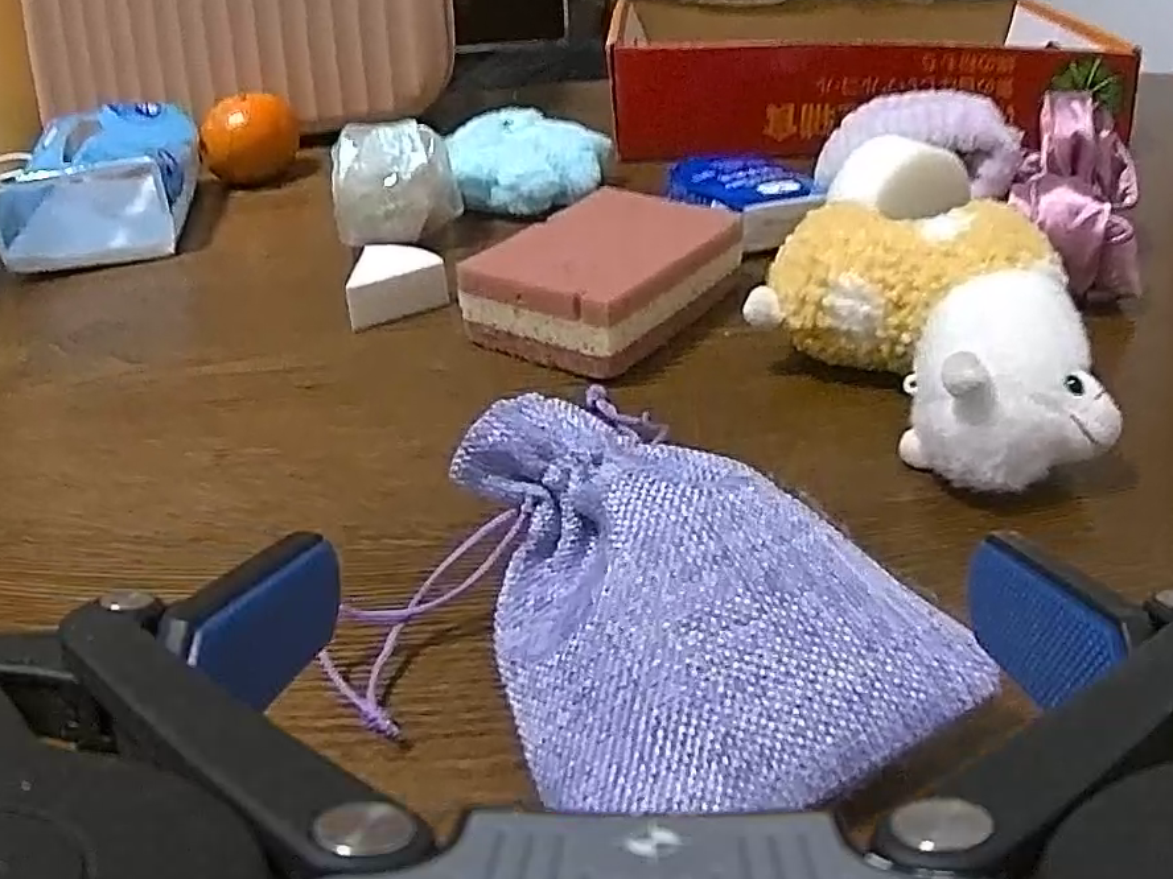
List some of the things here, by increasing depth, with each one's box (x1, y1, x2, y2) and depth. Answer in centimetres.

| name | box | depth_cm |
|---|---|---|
| purple drawstring pouch | [325, 389, 1000, 814] | 18.7 |
| yellow white plush toy | [744, 201, 1063, 376] | 32.2 |
| red sponge block | [457, 187, 742, 380] | 34.1 |
| purple drawstring pouch | [1009, 91, 1141, 304] | 37.7 |
| white triangular block | [346, 245, 452, 333] | 39.0 |
| blue tissue pack | [667, 156, 822, 253] | 44.0 |
| blue fluffy scrunchie | [446, 108, 613, 219] | 49.0 |
| orange fruit | [201, 92, 299, 186] | 55.4 |

